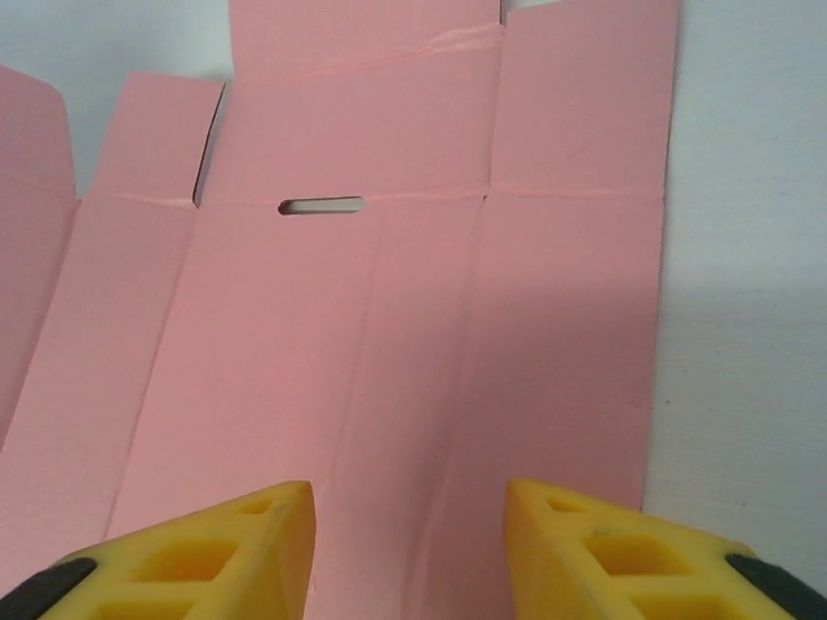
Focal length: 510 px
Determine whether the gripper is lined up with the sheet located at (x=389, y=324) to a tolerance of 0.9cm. no
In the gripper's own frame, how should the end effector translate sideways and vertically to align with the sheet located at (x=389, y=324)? 0.7cm left, then 2.1cm up
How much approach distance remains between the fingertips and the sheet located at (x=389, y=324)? 3.1cm
